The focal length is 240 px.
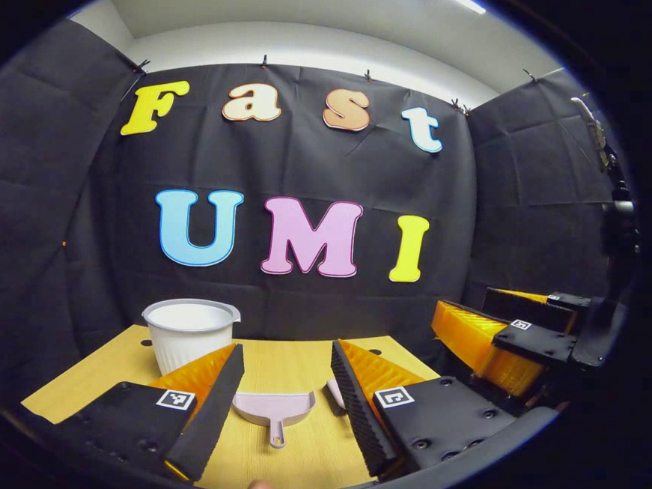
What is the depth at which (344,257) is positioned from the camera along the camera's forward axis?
695mm

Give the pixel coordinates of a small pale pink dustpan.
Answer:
(274, 407)

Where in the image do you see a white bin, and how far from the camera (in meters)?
[189, 334], 0.285 meters

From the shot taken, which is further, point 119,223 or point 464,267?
point 464,267

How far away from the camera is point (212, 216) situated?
0.598 metres

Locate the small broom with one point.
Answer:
[335, 395]

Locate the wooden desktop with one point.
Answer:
(284, 365)

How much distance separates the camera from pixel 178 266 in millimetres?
583

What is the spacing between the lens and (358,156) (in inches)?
27.84

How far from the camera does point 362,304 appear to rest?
0.725 metres

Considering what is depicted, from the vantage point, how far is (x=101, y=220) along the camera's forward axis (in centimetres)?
49.6

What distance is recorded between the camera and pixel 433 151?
2.547ft

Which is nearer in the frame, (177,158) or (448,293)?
(177,158)

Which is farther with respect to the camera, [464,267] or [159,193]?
[464,267]

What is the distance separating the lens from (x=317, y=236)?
674 millimetres

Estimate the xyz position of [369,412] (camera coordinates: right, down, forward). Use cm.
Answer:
(1.9, 6.8, 6.5)

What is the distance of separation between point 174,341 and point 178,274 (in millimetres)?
371

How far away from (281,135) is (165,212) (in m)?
0.433

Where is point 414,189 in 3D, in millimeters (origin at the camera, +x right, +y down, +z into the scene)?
(306, -209, 757)

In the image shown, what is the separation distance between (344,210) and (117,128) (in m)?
0.856

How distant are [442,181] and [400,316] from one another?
562mm
